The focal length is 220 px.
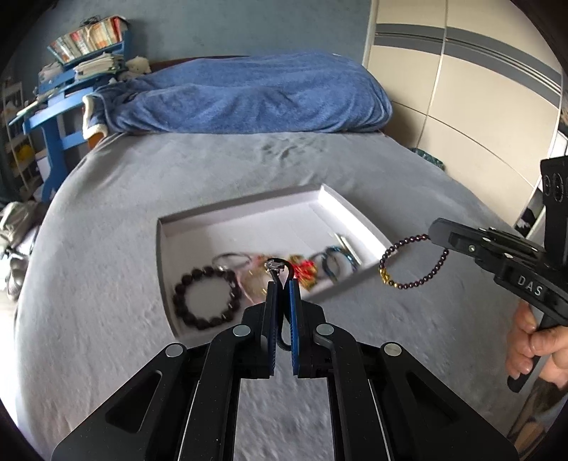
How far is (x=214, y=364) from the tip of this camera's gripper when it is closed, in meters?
0.075

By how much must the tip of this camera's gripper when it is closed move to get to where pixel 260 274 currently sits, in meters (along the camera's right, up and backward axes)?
(-0.029, -0.014, -0.136)

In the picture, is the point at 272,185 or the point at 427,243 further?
the point at 272,185

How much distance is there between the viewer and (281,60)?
2.859 feet

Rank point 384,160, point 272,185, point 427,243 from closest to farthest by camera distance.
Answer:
point 427,243 < point 272,185 < point 384,160

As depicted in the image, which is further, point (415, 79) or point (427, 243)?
point (415, 79)

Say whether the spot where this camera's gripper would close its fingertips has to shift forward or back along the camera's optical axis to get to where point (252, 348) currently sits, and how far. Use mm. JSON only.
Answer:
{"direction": "back", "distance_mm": 57}

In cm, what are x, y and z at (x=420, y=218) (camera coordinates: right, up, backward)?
(29.8, 3.4, -41.1)

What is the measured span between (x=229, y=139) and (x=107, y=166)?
0.406 m

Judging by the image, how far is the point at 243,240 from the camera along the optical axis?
1.020 feet

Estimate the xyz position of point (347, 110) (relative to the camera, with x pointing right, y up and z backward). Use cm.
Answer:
(26.8, 52.5, -79.2)

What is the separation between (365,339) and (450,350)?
0.131 meters

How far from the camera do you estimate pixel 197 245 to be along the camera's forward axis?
0.963ft

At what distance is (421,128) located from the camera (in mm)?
1186

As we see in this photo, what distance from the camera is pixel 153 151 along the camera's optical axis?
1.771 feet

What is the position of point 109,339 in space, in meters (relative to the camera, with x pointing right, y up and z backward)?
(-0.194, -0.117, -0.164)

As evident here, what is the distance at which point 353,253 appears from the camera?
306 mm

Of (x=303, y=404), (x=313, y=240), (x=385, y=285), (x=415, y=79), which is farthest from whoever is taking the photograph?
(x=415, y=79)

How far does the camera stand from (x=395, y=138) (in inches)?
56.26

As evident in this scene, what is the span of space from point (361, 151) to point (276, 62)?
0.674 m

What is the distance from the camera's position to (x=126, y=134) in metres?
0.603

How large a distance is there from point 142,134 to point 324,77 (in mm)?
812

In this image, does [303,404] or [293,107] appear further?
[293,107]

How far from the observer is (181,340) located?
0.528 feet

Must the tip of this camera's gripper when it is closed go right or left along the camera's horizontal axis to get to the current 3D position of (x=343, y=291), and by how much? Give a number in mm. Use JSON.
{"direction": "right", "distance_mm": 74}

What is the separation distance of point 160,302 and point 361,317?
236 millimetres

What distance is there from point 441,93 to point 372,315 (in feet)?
5.042
